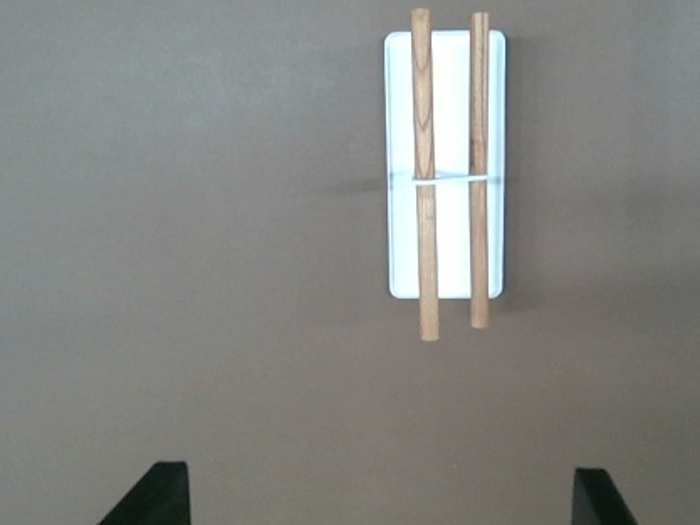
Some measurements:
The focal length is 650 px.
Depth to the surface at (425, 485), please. 66.2 centimeters
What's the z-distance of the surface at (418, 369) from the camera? 63.8 centimeters
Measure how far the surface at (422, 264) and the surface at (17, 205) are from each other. 41.2 centimeters
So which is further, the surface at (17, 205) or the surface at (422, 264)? the surface at (17, 205)
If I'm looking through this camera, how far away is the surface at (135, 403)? 68.6 centimeters
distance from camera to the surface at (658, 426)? 61.5 centimeters
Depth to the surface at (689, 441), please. 61.4 centimeters
